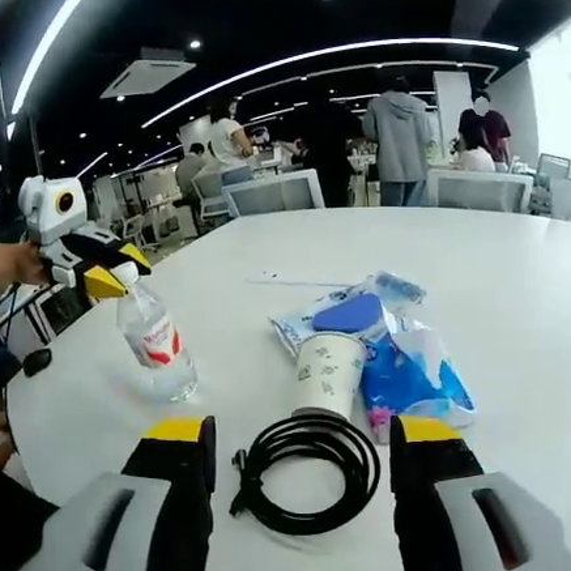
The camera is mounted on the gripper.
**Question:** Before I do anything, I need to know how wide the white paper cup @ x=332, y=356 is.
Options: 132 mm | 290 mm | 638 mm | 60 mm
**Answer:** 60 mm

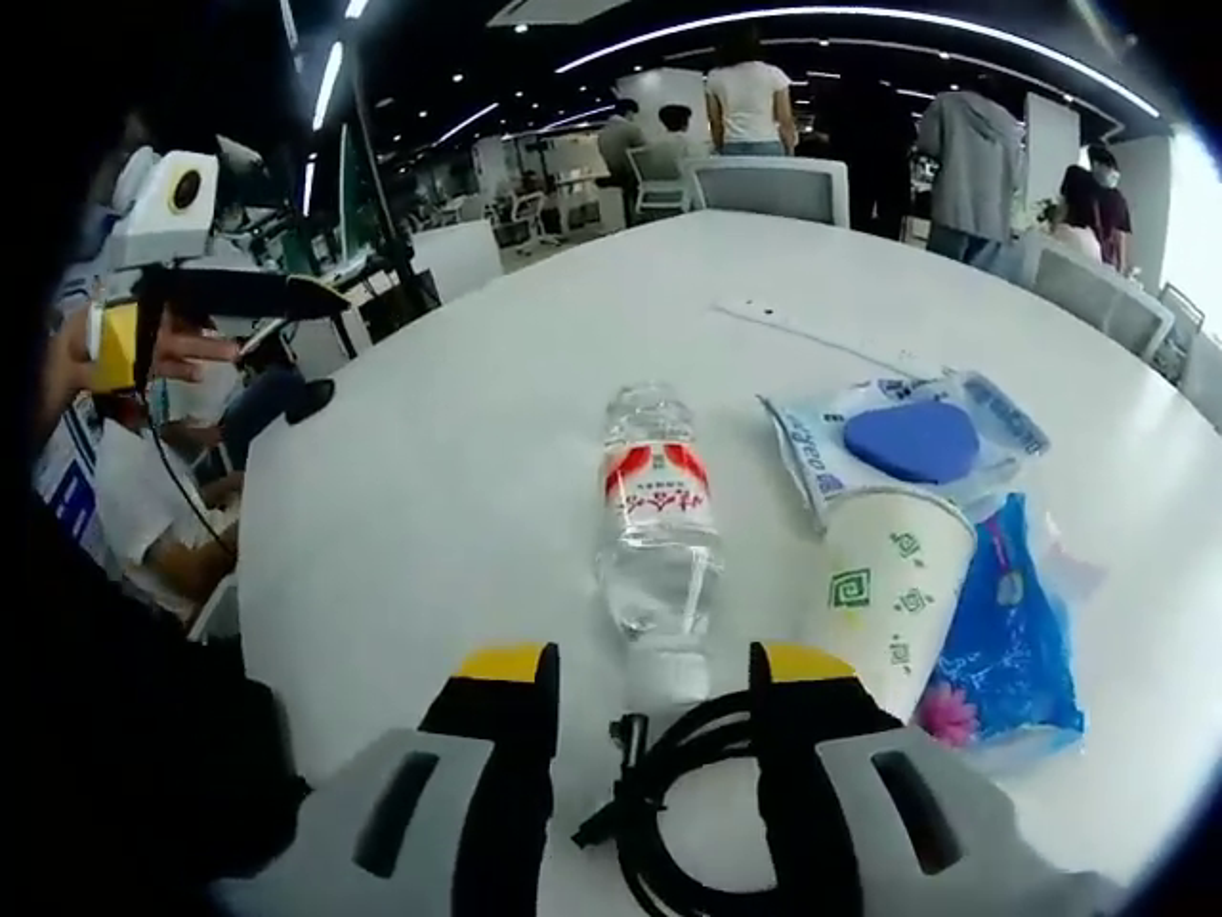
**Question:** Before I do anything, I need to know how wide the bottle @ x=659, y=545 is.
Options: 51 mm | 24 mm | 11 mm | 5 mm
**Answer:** 51 mm

